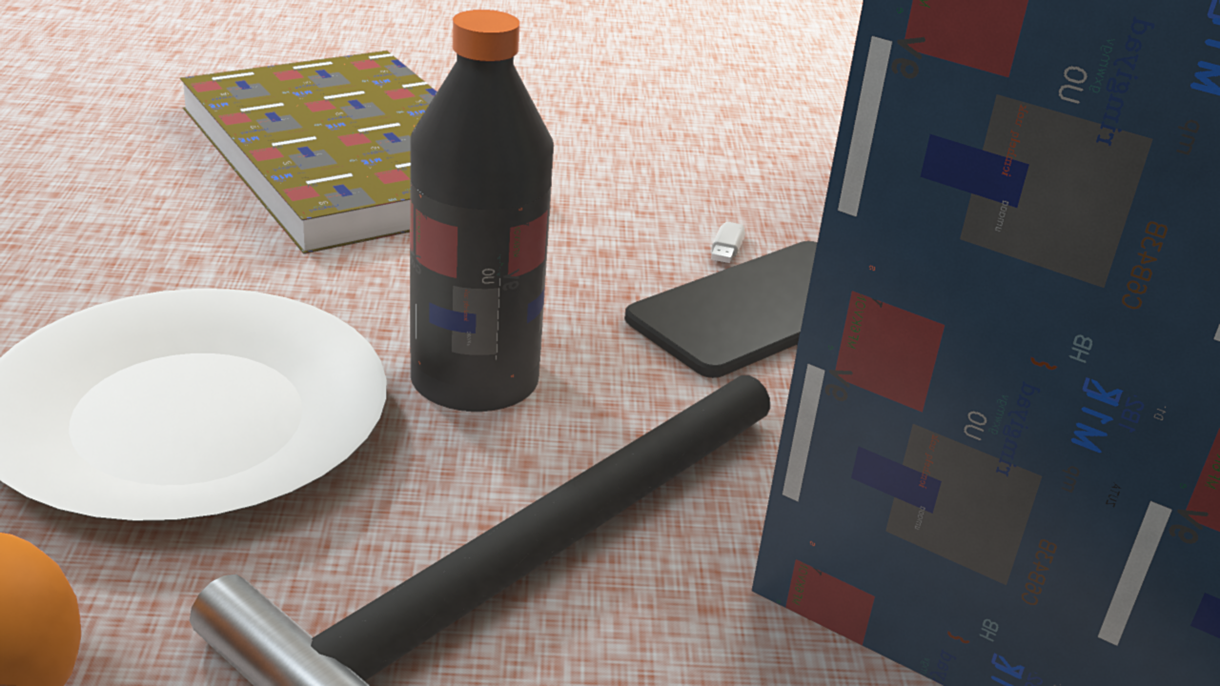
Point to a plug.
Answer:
(727, 242)

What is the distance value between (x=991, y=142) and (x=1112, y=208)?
0.04 metres

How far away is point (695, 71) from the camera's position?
3.570 ft

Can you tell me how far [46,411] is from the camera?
62.5cm

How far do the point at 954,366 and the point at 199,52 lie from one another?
0.76m

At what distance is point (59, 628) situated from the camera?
46.0cm

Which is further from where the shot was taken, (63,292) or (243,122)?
(243,122)

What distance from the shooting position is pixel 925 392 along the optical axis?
48.1cm

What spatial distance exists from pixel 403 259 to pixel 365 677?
0.34 m

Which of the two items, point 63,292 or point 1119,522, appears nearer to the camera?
point 1119,522

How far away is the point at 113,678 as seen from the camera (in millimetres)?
504

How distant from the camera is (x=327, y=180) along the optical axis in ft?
2.68

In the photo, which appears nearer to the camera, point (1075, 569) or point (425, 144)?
point (1075, 569)

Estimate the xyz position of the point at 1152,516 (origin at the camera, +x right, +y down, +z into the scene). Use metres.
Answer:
(0.185, 0.059, 0.452)

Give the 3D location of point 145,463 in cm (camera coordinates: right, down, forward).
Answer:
(-21.2, 5.5, 60.6)

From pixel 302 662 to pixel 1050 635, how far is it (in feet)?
0.91

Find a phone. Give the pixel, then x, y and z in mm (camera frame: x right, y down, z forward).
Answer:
(730, 312), at (68, -17, 753)

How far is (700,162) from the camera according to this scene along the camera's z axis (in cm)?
94.0

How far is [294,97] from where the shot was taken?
0.92m
